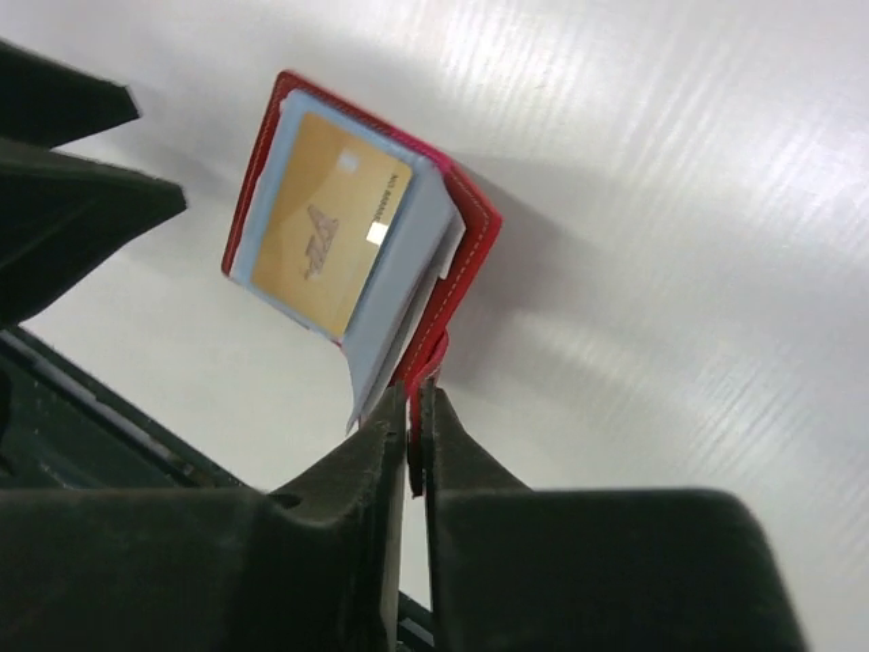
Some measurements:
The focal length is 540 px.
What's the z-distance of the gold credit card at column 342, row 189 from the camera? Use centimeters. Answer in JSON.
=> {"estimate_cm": 21.8}
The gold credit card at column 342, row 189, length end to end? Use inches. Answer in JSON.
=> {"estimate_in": 3.2}
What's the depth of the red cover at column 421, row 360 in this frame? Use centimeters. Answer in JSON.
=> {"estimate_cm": 20.2}
